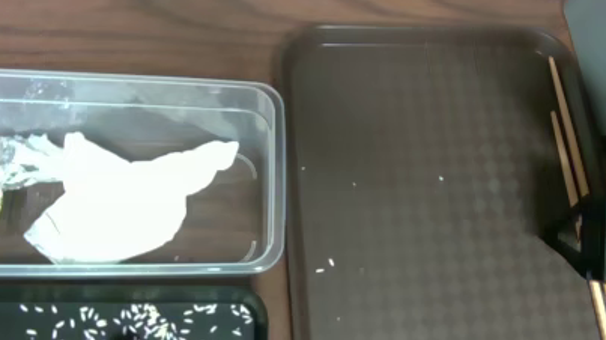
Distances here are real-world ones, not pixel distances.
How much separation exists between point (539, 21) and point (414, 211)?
25.8 centimetres

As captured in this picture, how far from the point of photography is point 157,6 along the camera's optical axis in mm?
474

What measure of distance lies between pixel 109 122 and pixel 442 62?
30.9 cm

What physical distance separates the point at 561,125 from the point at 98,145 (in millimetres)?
424

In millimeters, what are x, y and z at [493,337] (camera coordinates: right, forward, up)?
(161, 393, -141)

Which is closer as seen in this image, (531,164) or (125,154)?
(125,154)

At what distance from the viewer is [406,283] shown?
1.322 ft

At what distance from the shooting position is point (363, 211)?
0.421m

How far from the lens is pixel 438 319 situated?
0.395 meters

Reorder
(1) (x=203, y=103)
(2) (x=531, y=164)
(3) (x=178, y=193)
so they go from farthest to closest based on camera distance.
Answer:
(2) (x=531, y=164) > (3) (x=178, y=193) > (1) (x=203, y=103)

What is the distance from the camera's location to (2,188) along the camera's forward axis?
1.191ft

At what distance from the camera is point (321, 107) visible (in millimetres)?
452

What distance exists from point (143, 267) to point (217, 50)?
220mm

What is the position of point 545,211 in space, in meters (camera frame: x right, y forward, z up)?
(0.224, 0.435, -0.038)

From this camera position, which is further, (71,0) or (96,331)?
(71,0)

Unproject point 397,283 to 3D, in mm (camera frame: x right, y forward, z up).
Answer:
(80, 402, -96)

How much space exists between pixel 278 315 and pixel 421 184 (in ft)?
0.558

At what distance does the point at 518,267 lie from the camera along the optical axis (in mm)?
416

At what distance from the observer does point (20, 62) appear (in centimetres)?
44.3

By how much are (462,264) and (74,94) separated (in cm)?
33.1

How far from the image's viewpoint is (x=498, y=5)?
20.11 inches

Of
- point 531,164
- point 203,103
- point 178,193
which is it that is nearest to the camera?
point 203,103

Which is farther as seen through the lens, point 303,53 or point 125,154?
point 303,53
